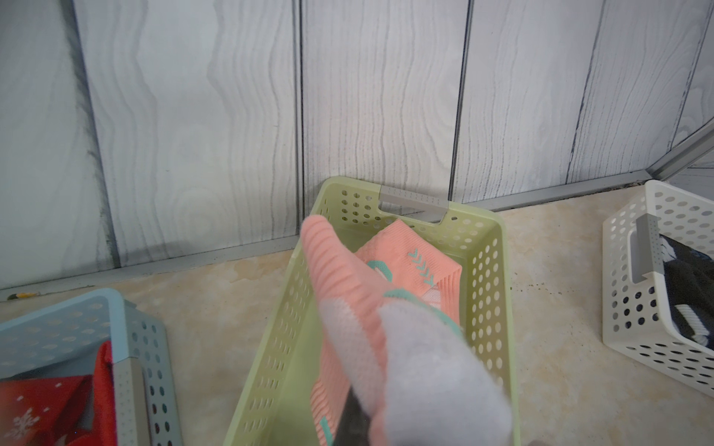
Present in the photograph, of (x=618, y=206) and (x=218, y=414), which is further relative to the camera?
(x=618, y=206)

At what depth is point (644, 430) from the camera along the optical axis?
263 millimetres

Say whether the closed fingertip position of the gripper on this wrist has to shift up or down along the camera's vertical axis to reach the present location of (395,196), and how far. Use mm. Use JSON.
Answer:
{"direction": "up", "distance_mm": 92}

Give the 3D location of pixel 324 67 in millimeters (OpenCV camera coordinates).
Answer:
(-34, -131, 207)

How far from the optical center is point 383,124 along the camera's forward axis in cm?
26.2

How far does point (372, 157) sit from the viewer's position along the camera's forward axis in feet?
0.950

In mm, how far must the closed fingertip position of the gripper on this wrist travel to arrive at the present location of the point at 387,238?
188

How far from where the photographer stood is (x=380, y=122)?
0.260 meters

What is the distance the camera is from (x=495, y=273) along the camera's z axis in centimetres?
25.9

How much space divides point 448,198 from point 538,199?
0.533 feet

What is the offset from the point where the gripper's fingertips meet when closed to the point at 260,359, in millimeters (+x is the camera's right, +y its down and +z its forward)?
(-82, 39, 98)

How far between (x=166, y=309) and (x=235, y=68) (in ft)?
0.820

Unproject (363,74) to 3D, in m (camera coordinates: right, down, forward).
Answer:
(-0.002, -0.133, 0.220)

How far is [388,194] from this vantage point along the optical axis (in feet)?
0.912

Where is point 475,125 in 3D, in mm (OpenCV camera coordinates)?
(130, -123, 296)

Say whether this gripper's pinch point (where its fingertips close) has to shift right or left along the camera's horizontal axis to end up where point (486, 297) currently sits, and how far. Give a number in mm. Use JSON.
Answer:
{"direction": "right", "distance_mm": 128}

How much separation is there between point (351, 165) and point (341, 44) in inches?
4.46

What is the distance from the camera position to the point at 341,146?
0.884 feet

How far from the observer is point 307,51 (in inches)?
7.67

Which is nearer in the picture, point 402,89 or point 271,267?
point 402,89

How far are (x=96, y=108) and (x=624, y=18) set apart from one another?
1.522ft

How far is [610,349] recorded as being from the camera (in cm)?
30.1

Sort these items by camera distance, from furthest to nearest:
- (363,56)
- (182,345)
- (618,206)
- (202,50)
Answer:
(618,206)
(182,345)
(363,56)
(202,50)

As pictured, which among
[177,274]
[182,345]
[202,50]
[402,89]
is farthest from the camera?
[177,274]

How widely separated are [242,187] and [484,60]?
0.900 feet

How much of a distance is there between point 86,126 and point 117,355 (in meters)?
0.165
